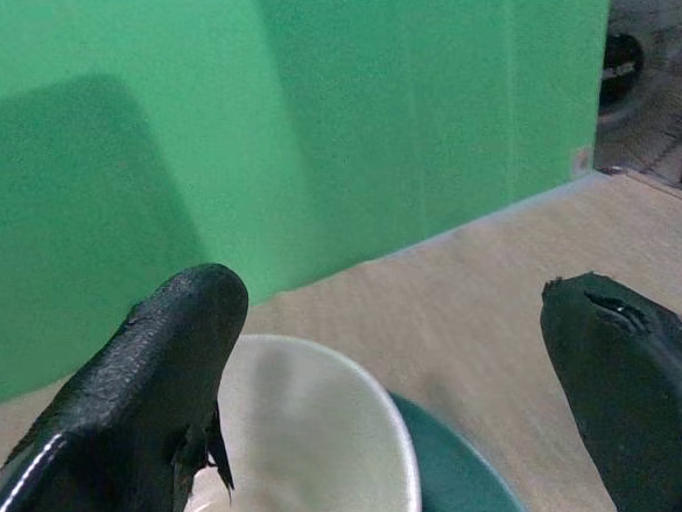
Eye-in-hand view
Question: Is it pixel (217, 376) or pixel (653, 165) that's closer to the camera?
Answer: pixel (217, 376)

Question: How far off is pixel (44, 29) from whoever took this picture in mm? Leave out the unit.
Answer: 228

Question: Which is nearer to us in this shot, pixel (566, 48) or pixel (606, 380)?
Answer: pixel (606, 380)

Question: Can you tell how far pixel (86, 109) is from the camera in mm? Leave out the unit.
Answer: 249

